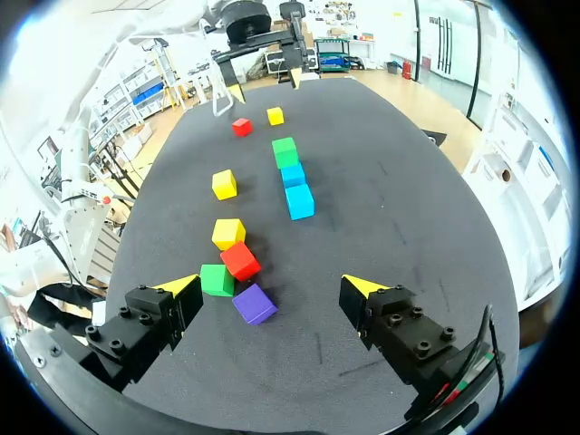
The z-distance from the camera to pixel 415,77 is two hundred fifty-nine centimetres.
The z-distance from the camera to pixel 185,256 is twenty-four centimetres.
Relative to the camera, pixel 259,127 sits at a depth of forty-one centimetres.
Of the pair pixel 374,108 and pixel 435,173, the one farther out is pixel 374,108.
